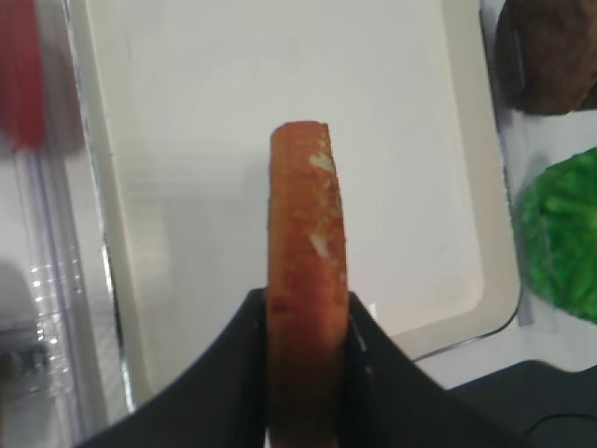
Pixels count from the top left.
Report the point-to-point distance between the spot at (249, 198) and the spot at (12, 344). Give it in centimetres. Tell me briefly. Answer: Around 13.6 cm, point to point.
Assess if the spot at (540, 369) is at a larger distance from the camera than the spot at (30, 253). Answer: yes
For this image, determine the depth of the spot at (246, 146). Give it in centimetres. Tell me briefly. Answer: Approximately 26.8 cm.
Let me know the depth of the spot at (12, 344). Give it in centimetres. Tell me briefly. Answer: It's roughly 21.6 cm from the lens.
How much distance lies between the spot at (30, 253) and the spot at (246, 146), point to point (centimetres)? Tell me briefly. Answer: They're about 12.4 cm apart.
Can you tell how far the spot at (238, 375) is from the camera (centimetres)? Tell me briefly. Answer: 7.7 cm.
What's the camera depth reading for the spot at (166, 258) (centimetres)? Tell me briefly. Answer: 24.8 cm or so.
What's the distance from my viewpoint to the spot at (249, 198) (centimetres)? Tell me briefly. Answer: The camera is 26.7 cm from the spot at (249, 198).
